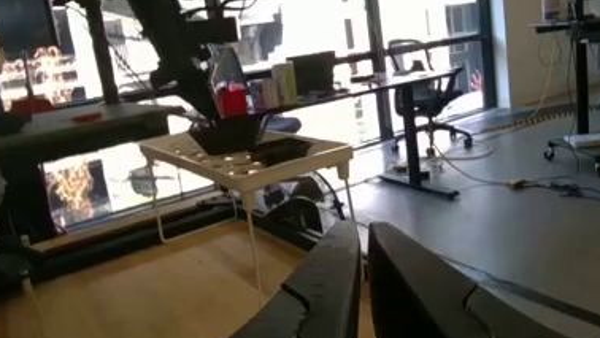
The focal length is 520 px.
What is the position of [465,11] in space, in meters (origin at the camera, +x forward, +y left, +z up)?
(4.684, -1.547, 1.464)

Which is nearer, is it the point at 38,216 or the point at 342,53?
the point at 38,216

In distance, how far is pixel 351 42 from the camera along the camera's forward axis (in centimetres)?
414.8

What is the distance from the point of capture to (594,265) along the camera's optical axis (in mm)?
2221

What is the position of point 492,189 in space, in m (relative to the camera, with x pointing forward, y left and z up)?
(3.347, -1.274, -0.135)

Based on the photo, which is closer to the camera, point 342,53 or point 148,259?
point 148,259

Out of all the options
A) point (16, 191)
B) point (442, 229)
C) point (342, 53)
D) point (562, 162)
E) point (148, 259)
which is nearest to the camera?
point (148, 259)

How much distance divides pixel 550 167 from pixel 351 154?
350.2cm

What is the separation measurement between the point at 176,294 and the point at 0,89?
2671 mm

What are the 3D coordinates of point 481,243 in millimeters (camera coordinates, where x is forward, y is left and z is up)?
(2596, -928, -379)

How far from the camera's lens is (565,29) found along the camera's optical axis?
3.41 metres

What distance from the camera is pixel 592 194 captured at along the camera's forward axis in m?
2.99

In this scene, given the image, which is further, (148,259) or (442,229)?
(442,229)

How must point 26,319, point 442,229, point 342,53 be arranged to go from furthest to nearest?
1. point 342,53
2. point 442,229
3. point 26,319

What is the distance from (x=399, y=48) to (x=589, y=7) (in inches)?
58.19

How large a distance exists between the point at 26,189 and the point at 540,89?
4721mm

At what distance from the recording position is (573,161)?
3651 millimetres

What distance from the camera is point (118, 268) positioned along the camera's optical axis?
704 millimetres

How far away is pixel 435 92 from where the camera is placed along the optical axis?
3895 mm

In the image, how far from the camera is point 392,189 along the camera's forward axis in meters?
3.65

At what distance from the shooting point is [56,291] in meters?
0.66

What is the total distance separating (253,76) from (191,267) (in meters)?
2.21

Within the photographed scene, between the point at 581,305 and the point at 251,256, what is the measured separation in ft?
5.78
